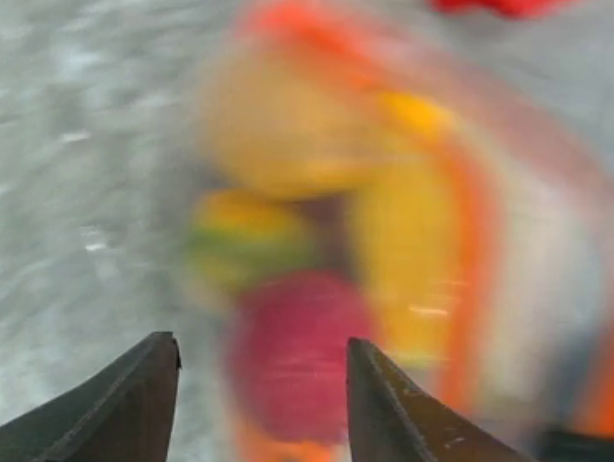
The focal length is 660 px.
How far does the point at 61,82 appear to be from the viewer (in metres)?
0.330

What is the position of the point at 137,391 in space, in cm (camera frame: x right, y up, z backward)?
(-2.8, -2.6, -10.6)

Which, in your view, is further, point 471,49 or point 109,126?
point 471,49

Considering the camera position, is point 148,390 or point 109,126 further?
point 109,126

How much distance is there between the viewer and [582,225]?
1.715ft

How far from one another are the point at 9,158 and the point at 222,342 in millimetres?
151

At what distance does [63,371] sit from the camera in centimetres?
33.7

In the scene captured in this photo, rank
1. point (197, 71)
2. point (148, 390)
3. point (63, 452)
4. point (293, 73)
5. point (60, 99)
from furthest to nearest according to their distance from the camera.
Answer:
1. point (293, 73)
2. point (197, 71)
3. point (60, 99)
4. point (148, 390)
5. point (63, 452)

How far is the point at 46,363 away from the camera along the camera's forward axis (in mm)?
333

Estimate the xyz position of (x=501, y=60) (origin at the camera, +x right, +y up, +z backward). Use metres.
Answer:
(0.134, 0.118, -0.470)

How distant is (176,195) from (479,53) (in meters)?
0.235

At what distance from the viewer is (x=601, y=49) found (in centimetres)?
52.0

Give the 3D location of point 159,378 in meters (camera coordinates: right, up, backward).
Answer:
(-0.028, -0.028, -0.124)

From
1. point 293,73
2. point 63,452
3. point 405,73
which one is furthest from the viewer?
point 405,73

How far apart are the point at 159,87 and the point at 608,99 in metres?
0.358

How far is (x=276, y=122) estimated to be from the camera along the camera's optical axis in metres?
0.387

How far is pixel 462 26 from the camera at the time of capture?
45.1 centimetres

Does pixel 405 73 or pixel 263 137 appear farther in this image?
pixel 405 73

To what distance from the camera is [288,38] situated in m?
0.389

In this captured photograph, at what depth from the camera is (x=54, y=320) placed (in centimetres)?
33.4

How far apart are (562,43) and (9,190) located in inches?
15.57

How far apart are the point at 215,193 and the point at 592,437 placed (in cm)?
25.5

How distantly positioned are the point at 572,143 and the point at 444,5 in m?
0.161
